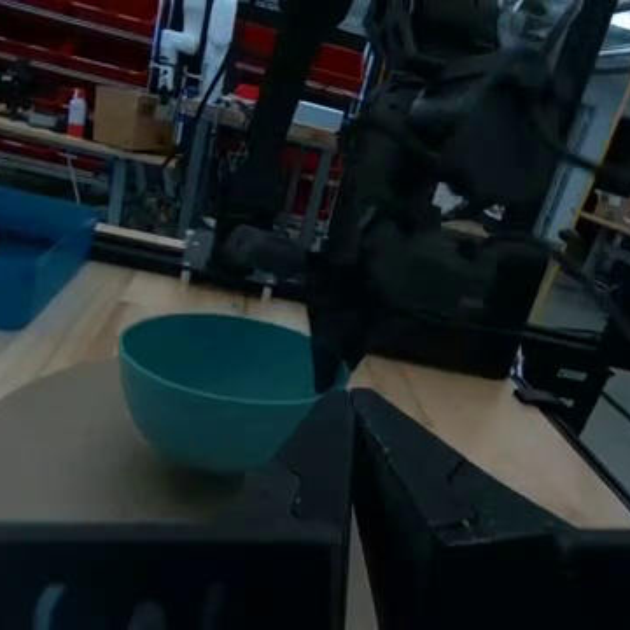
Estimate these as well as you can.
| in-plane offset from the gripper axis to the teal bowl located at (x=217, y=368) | Left by 0.078 m, down by 0.128 m |
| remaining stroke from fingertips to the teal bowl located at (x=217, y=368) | 0.301 m |
